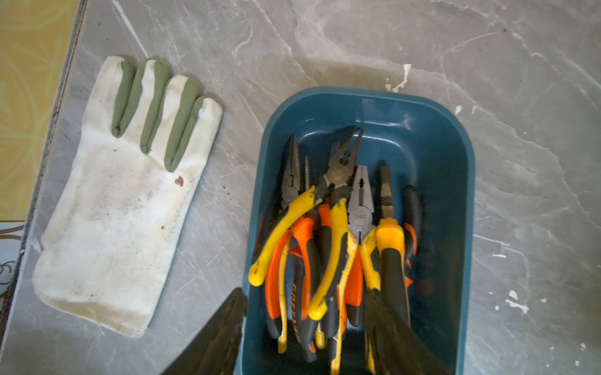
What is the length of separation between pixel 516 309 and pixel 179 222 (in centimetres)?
35.3

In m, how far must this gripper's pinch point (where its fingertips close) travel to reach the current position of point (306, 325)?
0.08

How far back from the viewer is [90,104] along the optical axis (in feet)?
0.72

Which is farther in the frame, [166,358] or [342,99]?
[166,358]

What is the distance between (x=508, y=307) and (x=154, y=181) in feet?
1.25

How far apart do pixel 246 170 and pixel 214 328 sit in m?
0.17

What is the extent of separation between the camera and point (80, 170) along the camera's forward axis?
0.716ft

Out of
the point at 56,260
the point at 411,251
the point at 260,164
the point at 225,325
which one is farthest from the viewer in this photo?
the point at 56,260

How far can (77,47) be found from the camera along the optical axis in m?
0.24

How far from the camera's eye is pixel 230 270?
0.719 ft

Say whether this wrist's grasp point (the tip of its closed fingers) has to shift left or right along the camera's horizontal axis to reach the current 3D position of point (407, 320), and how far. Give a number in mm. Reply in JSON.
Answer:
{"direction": "right", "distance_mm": 74}

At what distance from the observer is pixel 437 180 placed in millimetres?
188

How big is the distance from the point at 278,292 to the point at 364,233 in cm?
8.8

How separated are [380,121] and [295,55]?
11.7 centimetres

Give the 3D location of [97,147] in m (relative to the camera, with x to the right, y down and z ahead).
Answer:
(-0.217, -0.033, 0.221)

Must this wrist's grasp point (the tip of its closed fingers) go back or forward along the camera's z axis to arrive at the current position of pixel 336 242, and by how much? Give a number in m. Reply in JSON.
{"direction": "forward", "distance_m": 0.067}

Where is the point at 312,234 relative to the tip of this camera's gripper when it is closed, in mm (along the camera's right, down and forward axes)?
(8, -8, 82)

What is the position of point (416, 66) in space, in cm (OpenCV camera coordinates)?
(12.4, -11.7, 22.9)

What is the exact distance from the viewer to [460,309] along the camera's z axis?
0.491 ft

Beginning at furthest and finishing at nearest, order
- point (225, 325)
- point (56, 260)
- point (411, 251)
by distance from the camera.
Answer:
1. point (56, 260)
2. point (411, 251)
3. point (225, 325)

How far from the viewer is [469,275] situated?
5.96 inches

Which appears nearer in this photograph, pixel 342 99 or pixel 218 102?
pixel 342 99

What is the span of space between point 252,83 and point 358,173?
147 mm

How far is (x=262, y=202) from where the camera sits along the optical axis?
16.4 centimetres

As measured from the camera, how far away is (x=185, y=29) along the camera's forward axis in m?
0.24

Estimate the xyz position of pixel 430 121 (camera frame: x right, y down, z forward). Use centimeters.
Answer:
(10.5, -4.6, 17.4)

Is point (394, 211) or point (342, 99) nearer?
point (342, 99)
